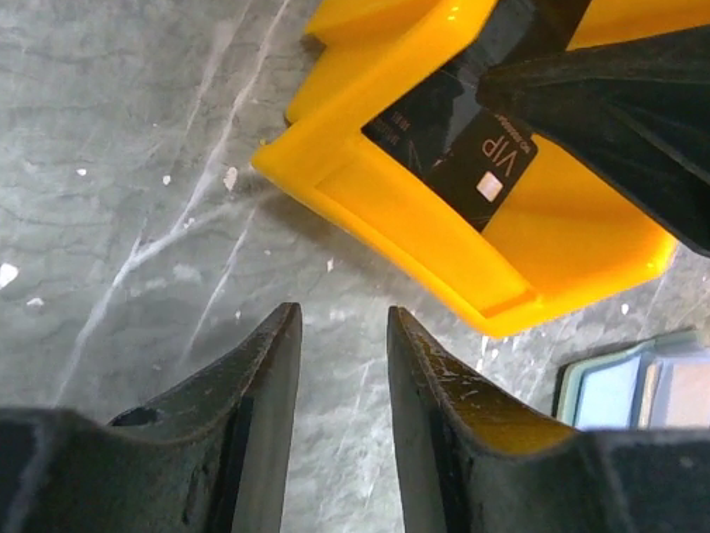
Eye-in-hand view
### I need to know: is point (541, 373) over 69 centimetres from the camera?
No.

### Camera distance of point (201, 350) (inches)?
The depth is 7.0 inches.

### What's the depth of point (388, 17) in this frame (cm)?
Roughly 13.9 centimetres from the viewpoint.

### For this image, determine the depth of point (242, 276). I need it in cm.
Estimated at 18.2 centimetres.

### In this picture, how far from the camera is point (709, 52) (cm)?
It's roughly 10.8 centimetres from the lens.

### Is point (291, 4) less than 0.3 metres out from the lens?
Yes.

